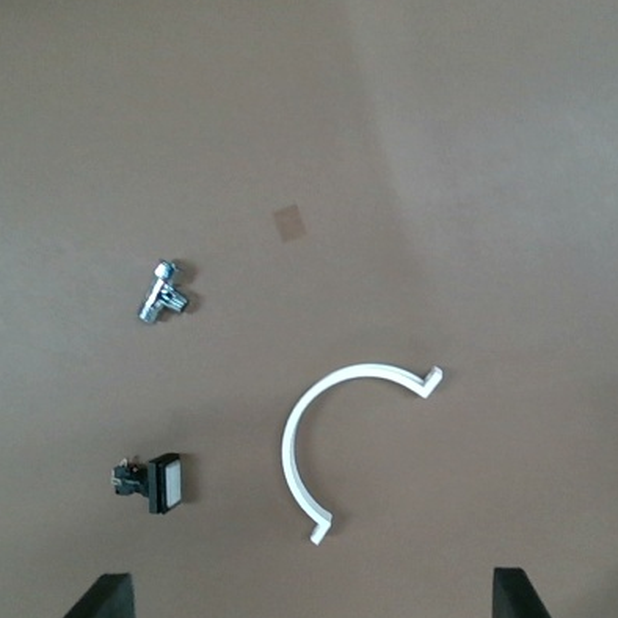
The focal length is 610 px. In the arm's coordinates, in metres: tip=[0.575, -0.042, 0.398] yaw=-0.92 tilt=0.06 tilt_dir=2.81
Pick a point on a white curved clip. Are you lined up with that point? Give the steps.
White curved clip: at (421, 386)
Going straight down, the gripper lands at: (367, 368)
Error right in the picture: about 0.049 m
Error up in the picture: about -0.017 m
Picture right, in the arm's axes = (cos(yaw), sin(yaw)) = (cos(-0.92), sin(-0.92)) = (0.606, -0.796)
Picture up, in the arm's axes = (-sin(yaw), cos(yaw)) = (0.796, 0.606)
Move = error right * picture right + error up * picture up = 0.049 * (0.606, -0.796) + (-0.017) * (0.796, 0.606) = (0.016, -0.049) m
New position = tip + move = (0.575, -0.042) + (0.016, -0.049) = (0.591, -0.091) m
Distance to move = sqrt(0.016^2 + (-0.049)^2) = 0.052 m
Lined up (within 0.02 m)? 0.052 >= 0.02, so no
